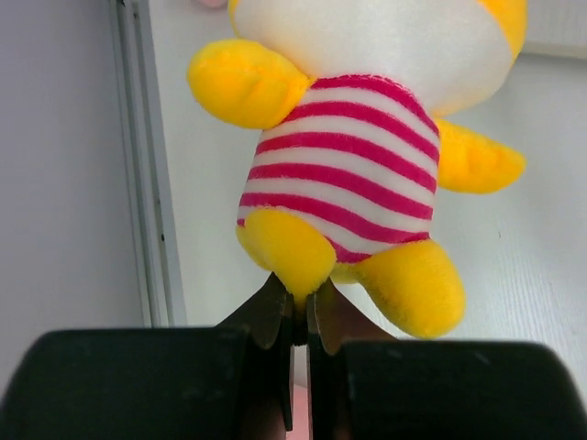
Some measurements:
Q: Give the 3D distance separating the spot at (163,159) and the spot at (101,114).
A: The actual distance between the spot at (163,159) and the spot at (101,114) is close to 9.9 centimetres.
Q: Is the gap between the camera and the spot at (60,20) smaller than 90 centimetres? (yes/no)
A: Yes.
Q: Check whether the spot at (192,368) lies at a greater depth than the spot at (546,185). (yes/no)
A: No.
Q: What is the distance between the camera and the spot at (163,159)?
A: From the lens, the spot at (163,159) is about 43.5 centimetres away.
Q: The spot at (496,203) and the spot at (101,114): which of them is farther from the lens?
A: Of the spot at (496,203) and the spot at (101,114), the more remote from the camera is the spot at (101,114).
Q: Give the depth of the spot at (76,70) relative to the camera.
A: From the viewpoint of this photo, the spot at (76,70) is 40.9 centimetres away.
